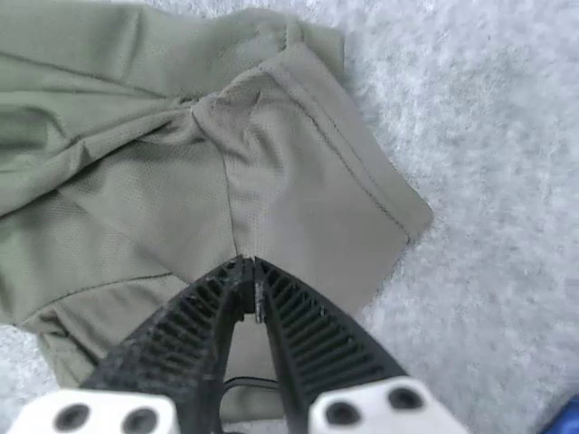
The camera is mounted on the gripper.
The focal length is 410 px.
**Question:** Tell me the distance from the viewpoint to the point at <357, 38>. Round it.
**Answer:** 19cm.

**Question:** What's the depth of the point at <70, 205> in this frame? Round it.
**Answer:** 19cm or so.

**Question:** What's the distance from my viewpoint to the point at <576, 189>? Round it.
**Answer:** 20cm, roughly.

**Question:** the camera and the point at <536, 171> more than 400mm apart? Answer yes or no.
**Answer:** No.

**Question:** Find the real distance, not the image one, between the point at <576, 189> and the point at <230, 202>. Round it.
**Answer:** 17cm or so.

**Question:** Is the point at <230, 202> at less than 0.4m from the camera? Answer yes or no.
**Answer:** Yes.

